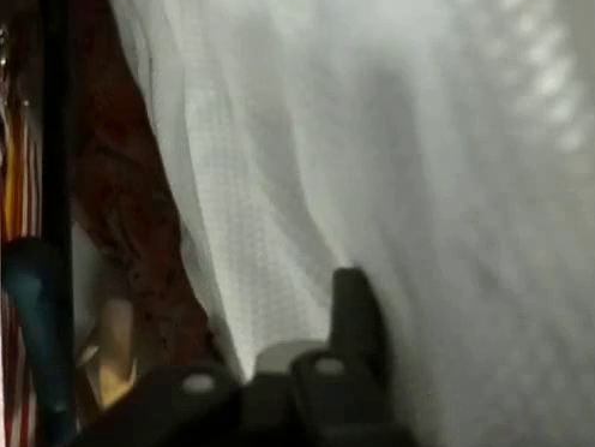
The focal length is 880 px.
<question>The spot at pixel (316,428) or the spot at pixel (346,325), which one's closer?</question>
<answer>The spot at pixel (316,428).</answer>
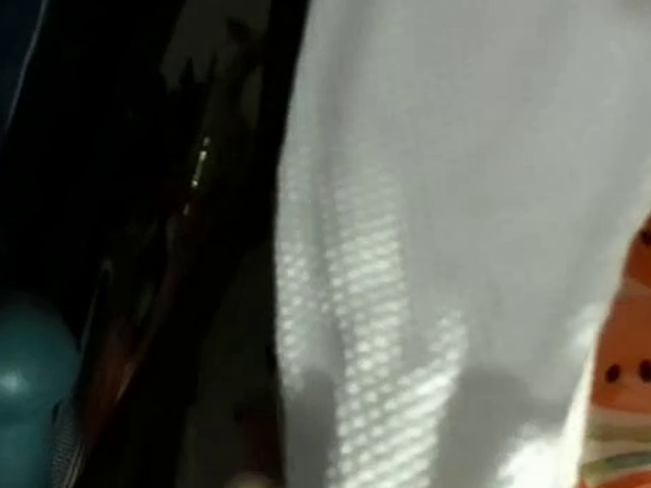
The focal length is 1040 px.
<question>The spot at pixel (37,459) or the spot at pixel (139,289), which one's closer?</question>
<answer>The spot at pixel (37,459).</answer>
